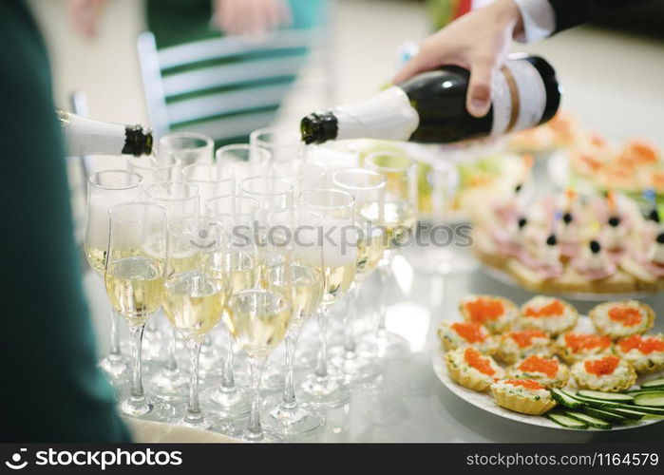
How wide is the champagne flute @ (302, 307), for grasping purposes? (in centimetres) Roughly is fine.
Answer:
Around 5cm across.
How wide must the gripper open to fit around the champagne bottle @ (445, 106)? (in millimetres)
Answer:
Just about 78mm.
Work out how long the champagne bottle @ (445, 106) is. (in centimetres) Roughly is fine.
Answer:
I make the champagne bottle @ (445, 106) about 28cm.
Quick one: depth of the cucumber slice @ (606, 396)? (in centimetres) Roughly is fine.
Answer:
About 120cm from the camera.
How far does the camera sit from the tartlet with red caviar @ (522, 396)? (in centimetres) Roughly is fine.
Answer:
118cm, roughly.
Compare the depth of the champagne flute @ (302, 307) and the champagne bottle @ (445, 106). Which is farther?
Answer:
The champagne bottle is more distant.
